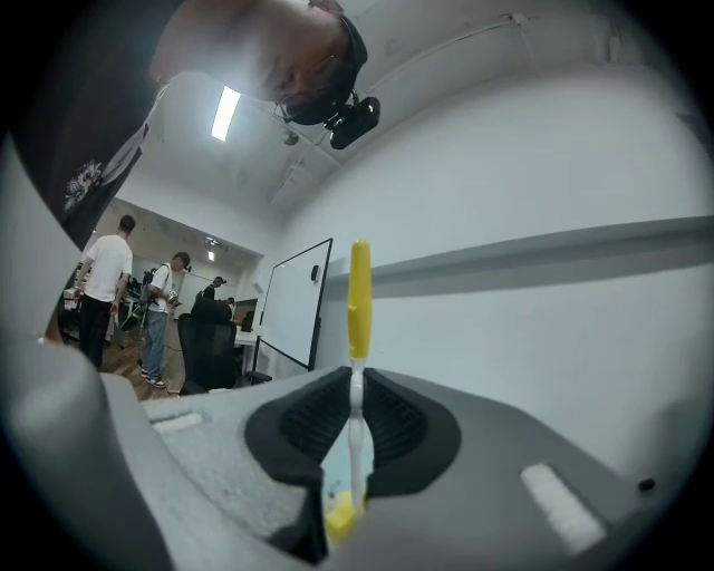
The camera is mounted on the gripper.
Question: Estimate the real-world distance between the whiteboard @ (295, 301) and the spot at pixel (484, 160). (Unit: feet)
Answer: It comes to 5.8 feet.

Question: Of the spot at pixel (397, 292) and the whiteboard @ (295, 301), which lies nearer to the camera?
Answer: The spot at pixel (397, 292) is closest.

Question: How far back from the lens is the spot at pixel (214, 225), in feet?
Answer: Roughly 8.0 feet from the viewpoint.

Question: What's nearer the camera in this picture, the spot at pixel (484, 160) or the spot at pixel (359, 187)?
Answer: It looks like the spot at pixel (484, 160) is nearer.

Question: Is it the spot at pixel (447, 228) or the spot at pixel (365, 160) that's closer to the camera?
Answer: I'd say the spot at pixel (447, 228).

